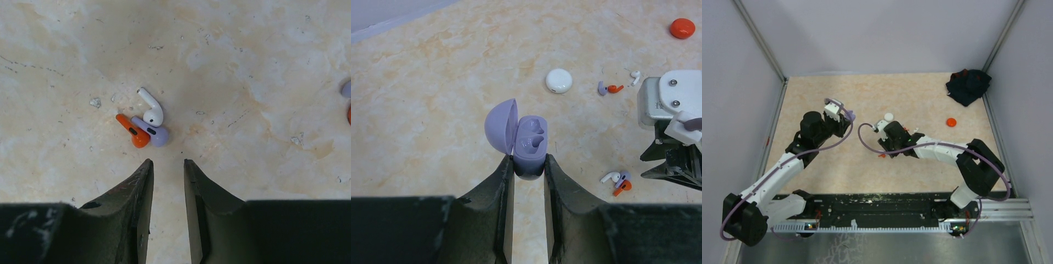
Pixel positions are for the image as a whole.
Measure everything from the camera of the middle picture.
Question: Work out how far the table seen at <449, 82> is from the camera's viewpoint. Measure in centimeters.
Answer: 40.8 cm

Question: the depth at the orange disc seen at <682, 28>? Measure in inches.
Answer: 18.0 in

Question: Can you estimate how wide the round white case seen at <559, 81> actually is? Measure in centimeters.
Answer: 5.0 cm

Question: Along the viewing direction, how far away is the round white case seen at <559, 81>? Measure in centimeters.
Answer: 39.2 cm

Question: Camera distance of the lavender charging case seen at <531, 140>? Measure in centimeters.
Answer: 13.6 cm

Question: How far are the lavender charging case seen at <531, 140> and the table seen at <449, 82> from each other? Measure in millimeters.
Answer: 327 mm

